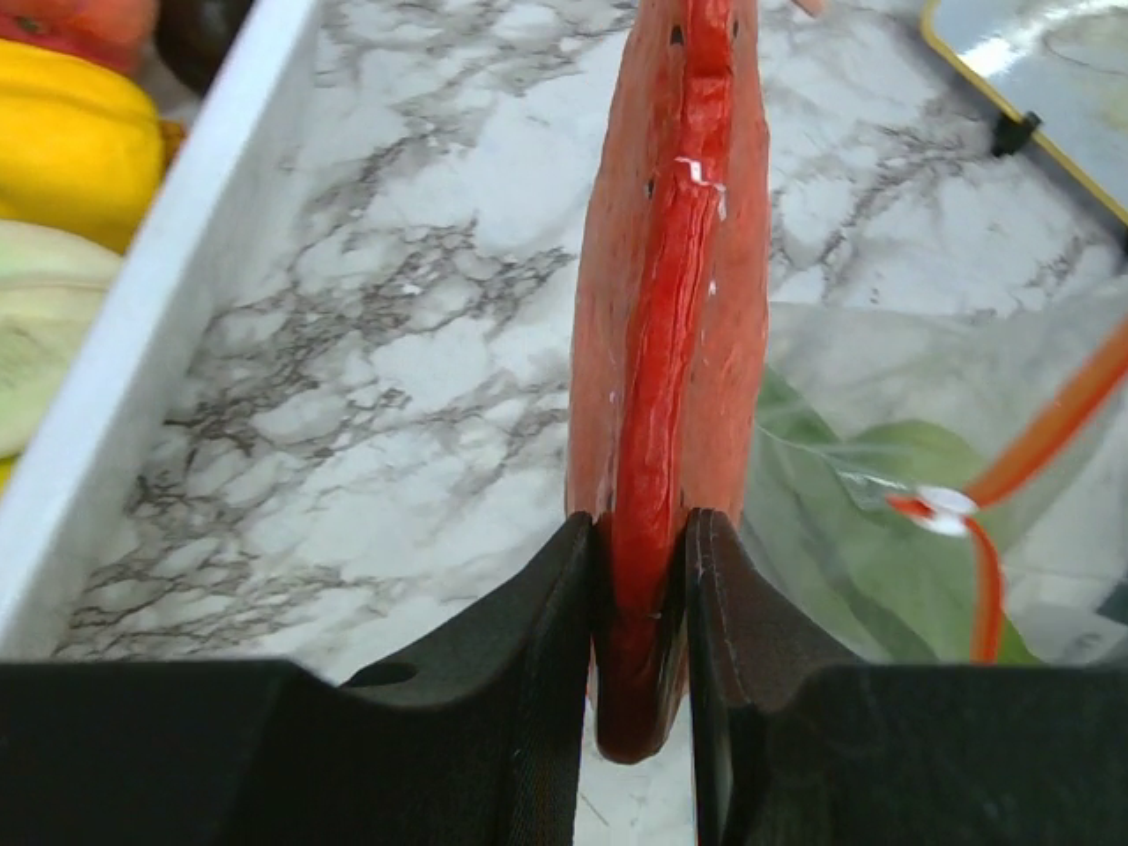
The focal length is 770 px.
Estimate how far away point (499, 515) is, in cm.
38.0
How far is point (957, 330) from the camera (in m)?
0.527
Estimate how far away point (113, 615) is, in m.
0.311
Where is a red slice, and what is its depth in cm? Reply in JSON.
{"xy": [670, 298], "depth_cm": 13.1}
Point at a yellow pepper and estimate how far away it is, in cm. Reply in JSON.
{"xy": [48, 136], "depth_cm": 27.2}
